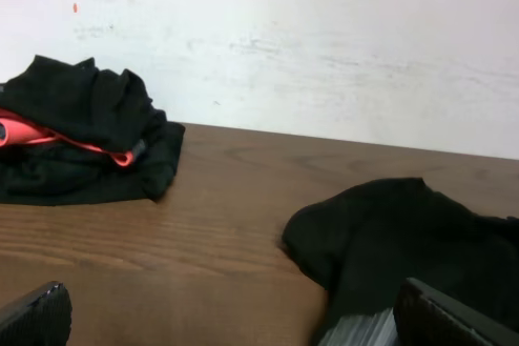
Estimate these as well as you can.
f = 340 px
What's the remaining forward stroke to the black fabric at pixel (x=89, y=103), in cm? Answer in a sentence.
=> The approach-axis offset between the TCP and the black fabric at pixel (x=89, y=103) is 29.6 centimeters.
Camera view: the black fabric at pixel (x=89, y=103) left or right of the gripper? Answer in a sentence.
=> The side of the gripper that the black fabric at pixel (x=89, y=103) is on is the left.
